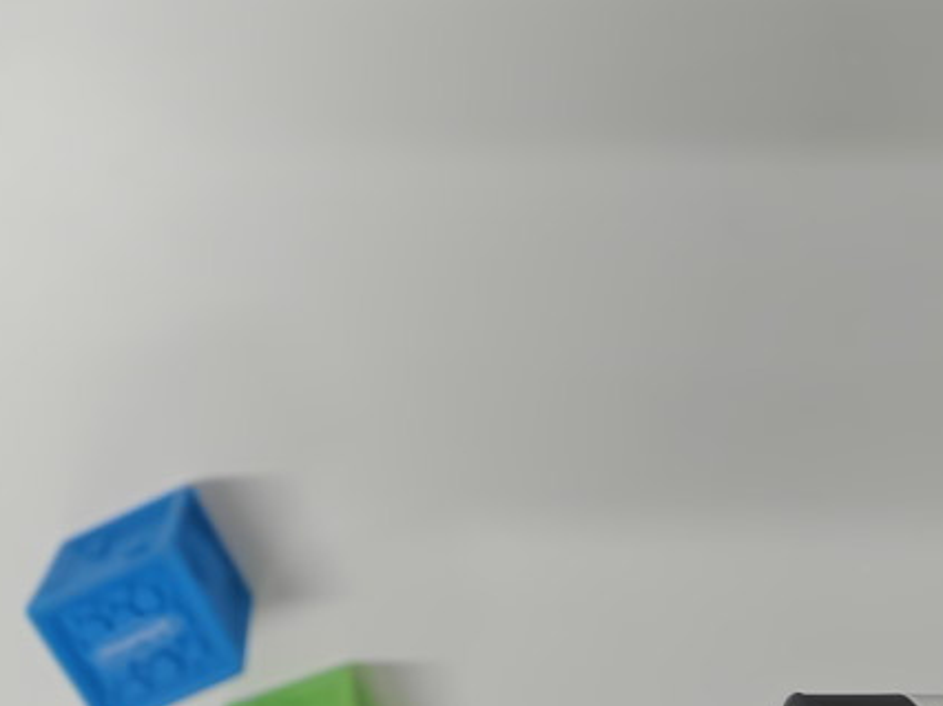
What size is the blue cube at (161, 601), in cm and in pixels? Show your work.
Real size ≈ 6.9 cm
Edges: (55, 655), (233, 566)
Size in pixels = √((233 − 55)² + (655 − 566)²) = 199 px
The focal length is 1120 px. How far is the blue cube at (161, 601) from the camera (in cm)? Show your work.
Depth = focal length × real size / size in pixels = 1120 × 6.9 / 199 = 38.8 cm
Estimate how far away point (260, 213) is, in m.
0.378
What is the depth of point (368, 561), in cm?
42.0
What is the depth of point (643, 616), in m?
0.428
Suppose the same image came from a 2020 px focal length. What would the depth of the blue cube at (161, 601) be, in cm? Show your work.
Depth = focal length × real size / size in pixels = 2020 × 6.9 / 199 = 70.0 cm
